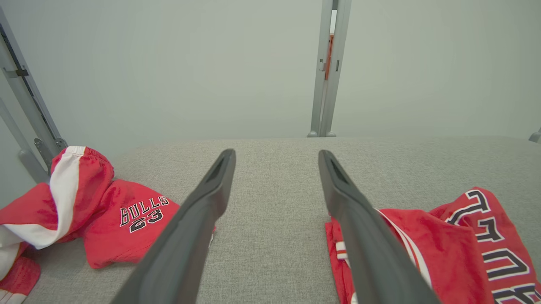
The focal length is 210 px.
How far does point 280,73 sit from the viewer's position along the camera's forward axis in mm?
686

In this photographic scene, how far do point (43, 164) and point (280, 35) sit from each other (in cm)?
102.2

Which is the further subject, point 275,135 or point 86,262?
point 275,135

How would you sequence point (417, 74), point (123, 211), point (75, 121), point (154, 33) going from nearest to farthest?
point (123, 211) < point (154, 33) < point (417, 74) < point (75, 121)

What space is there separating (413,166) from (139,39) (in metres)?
0.804

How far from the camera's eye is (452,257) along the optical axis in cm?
18.1

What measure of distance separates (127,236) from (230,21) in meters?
0.613

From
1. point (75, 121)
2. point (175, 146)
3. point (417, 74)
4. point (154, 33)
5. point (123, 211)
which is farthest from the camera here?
point (75, 121)

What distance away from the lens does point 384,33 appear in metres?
0.623

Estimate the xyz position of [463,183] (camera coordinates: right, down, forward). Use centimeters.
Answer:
(31.3, 6.3, 32.2)

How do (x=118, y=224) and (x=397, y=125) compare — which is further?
(x=397, y=125)

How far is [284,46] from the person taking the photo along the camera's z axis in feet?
2.123

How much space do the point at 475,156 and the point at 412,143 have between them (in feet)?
0.376

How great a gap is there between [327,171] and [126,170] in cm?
41.0

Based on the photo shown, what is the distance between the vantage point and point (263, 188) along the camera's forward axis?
0.316 metres

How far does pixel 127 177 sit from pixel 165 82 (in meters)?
0.441

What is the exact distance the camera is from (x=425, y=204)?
285 mm

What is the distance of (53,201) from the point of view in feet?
0.734

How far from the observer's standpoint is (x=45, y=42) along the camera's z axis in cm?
61.6

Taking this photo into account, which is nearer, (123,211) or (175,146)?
(123,211)

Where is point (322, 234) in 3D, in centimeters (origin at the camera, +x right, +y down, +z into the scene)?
(6.4, 10.9, 24.8)

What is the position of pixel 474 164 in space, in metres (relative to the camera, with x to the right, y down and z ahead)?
(0.391, 0.037, 0.377)

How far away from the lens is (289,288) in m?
0.199
